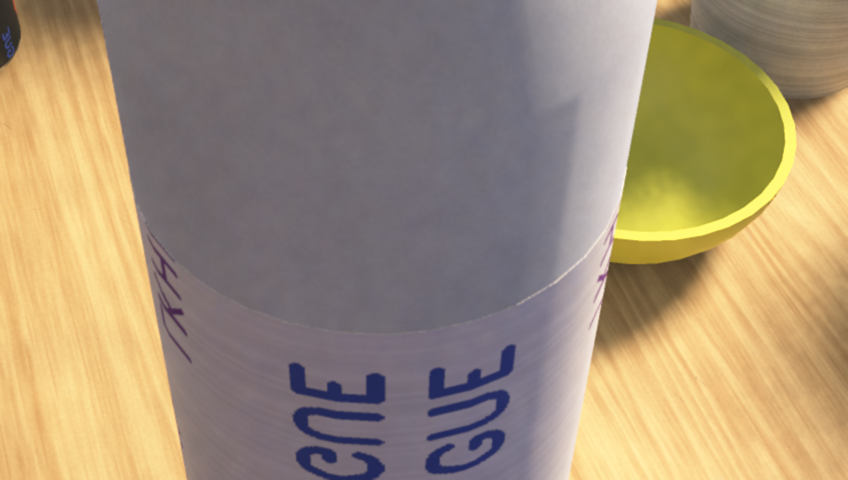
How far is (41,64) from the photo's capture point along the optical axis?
0.450 meters

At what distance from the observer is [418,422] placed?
208 mm

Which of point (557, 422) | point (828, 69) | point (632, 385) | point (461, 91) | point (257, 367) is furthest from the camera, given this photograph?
point (828, 69)

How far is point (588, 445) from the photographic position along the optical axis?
0.358 m

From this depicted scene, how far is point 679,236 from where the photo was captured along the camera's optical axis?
14.37 inches

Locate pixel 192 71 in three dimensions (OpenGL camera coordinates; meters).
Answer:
(-0.027, 0.020, -0.167)

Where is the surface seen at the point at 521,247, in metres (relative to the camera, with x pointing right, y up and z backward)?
(0.013, -0.001, -0.186)

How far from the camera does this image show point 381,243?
0.177m

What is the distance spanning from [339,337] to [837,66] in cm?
29.1

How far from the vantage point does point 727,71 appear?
0.417 m

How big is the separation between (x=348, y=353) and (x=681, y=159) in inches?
9.75

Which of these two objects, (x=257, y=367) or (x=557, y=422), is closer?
(x=257, y=367)

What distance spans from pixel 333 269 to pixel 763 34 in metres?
0.282

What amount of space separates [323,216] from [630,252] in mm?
207

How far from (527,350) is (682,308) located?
0.192 metres

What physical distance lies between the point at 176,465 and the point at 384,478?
14.6cm

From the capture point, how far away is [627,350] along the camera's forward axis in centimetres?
37.9

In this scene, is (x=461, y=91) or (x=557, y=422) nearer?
(x=461, y=91)

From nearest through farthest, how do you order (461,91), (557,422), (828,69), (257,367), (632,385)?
(461,91) < (257,367) < (557,422) < (632,385) < (828,69)

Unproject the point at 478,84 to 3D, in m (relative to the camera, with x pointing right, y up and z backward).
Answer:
(0.006, 0.018, -0.163)

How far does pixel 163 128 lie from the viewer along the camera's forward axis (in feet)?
0.582

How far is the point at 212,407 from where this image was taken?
221 millimetres

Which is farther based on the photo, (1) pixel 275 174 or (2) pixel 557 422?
(2) pixel 557 422
